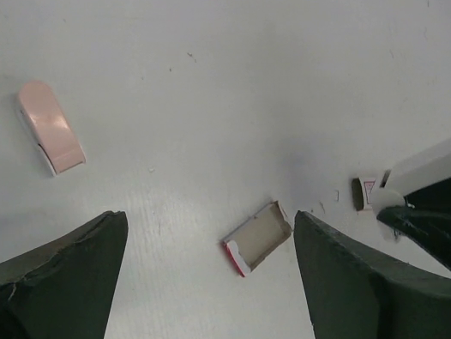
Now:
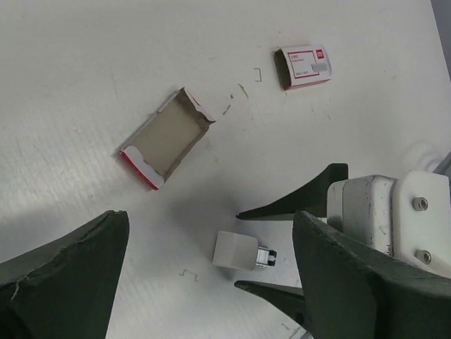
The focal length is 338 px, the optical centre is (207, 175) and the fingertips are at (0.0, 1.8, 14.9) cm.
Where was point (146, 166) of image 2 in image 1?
[239, 257]
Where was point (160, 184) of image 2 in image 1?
[247, 273]
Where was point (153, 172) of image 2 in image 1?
[243, 262]
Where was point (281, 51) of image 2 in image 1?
[358, 179]
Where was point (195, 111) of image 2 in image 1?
[283, 220]
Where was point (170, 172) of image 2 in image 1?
[255, 265]
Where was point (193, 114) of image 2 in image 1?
[280, 222]
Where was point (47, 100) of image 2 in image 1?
[183, 198]
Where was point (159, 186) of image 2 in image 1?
[246, 274]
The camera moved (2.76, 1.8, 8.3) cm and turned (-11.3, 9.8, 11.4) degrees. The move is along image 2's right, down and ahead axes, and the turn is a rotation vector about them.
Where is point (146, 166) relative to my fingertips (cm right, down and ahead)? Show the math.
Same point in image 1: (239, 257)
Lens distortion: small
Without the rotation = (239, 257) rotated by (11.3, -9.8, -11.4) degrees = (190, 187)
Shift in x = 190 - 146 = 44 px
Pixels from centre = 190 - 207 = -17 px
Depth = (focal length * move right - pixels from centre * move ahead) / shift = (338 * 2.76 - (-17) * 8.3) / 44 = (932.88 - (-141.1)) / 44 = 1073.98 / 44 = 24.4 cm
Right of the camera = (x - centre x) * depth / focal length = (146 - 207) * 24.4 / 338 = -4.4 cm
Down from the camera = (y - centre y) * depth / focal length = (166 - 175) * 24.4 / 338 = -0.6 cm
From the fingertips = (right, down, depth) - fingertips = (-4.4, -0.6, 24.4) - (0.0, 1.8, 14.9) = (-4.4, -2.4, 9.5) cm
If I closed now, would that point be between the fingertips? no
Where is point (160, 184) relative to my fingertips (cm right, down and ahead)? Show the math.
Same point in image 1: (247, 273)
Lens distortion: small
Without the rotation = (247, 273) rotated by (11.3, -9.8, -11.4) degrees = (200, 200)
Shift in x = 200 - 160 = 40 px
Pixels from centre = 200 - 207 = -7 px
Depth = (focal length * move right - pixels from centre * move ahead) / shift = (338 * 2.76 - (-7) * 8.3) / 40 = (932.88 - (-58.1)) / 40 = 990.98 / 40 = 24.8 cm
Right of the camera = (x - centre x) * depth / focal length = (160 - 207) * 24.8 / 338 = -3.4 cm
Down from the camera = (y - centre y) * depth / focal length = (184 - 175) * 24.8 / 338 = 0.7 cm
From the fingertips = (right, down, depth) - fingertips = (-3.4, 0.7, 24.8) - (0.0, 1.8, 14.9) = (-3.4, -1.1, 9.9) cm
If I closed now, would that point be between the fingertips? no
